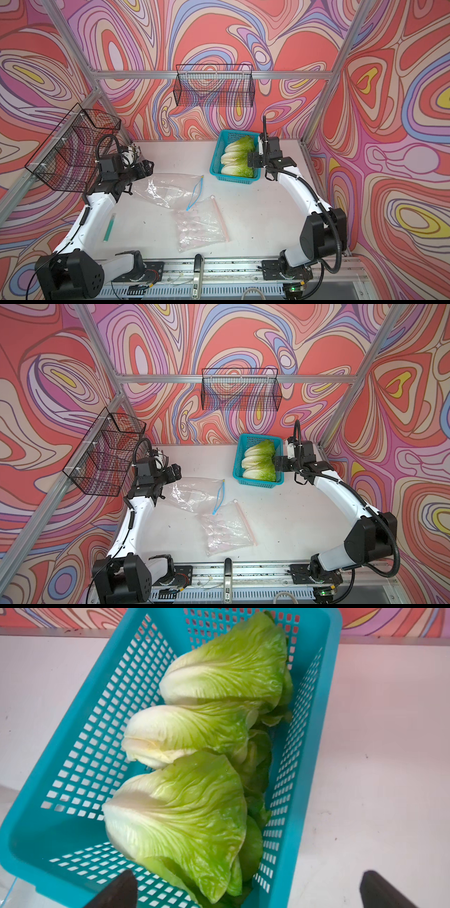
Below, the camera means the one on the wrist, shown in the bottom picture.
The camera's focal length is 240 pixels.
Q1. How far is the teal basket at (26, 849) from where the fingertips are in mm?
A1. ~247 mm

